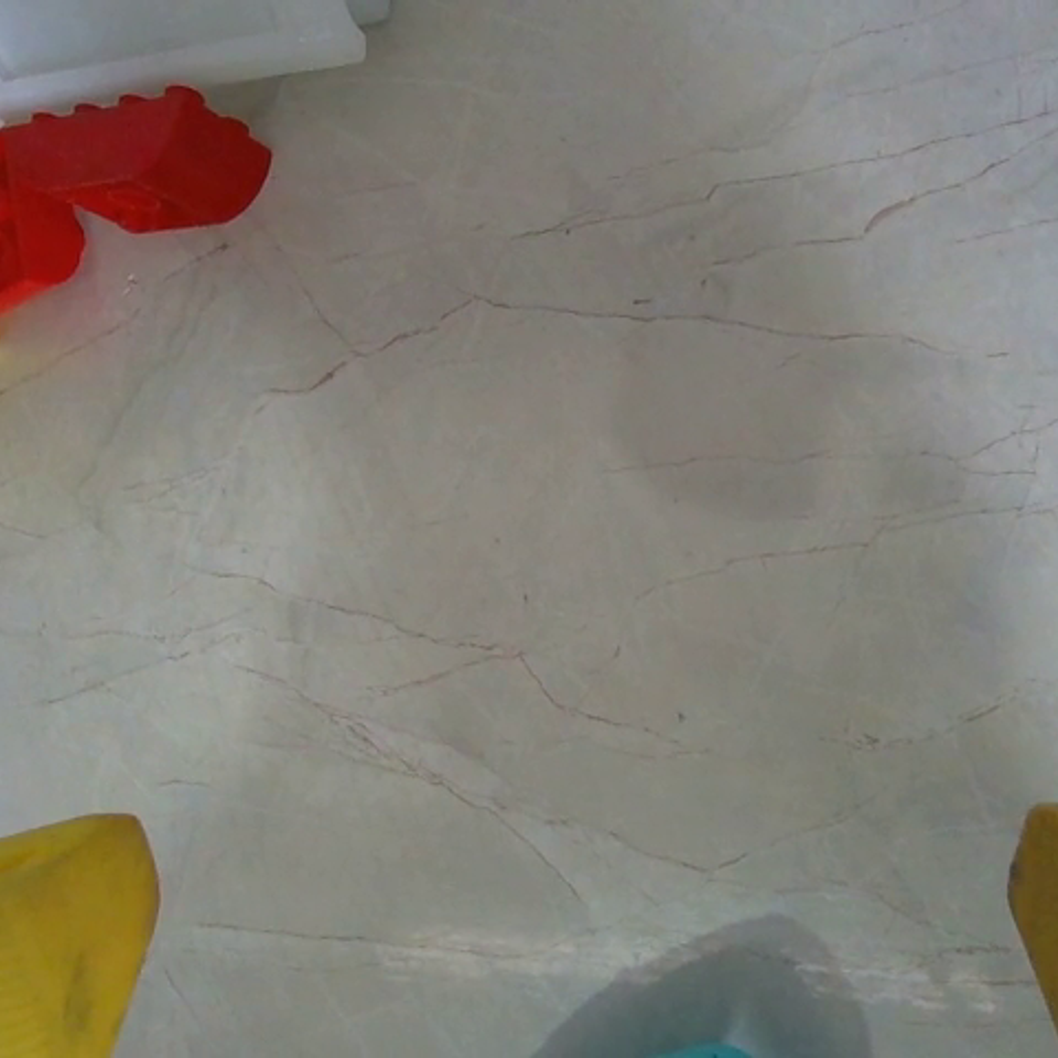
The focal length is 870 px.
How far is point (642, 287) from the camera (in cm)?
19.5
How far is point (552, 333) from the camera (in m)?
0.202
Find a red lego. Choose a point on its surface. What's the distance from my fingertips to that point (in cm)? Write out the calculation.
Where the fingertips would meet: at (581, 858), depth ≈ 9.3 cm
Red lego: at (159, 164), depth ≈ 21.3 cm
Forward = object depth - fingertip depth = 21.3 - 9.3 = 12.0 cm
Right of the fingertips ≈ -10.3 cm
Down from the fingertips ≈ -12.6 cm
Straight-line distance = sqrt(forward^2 + right^2 + down^2) = sqrt(12.0^2 + (-10.3)^2 + (-12.6)^2) = 20.2 cm
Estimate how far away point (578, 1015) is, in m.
0.192
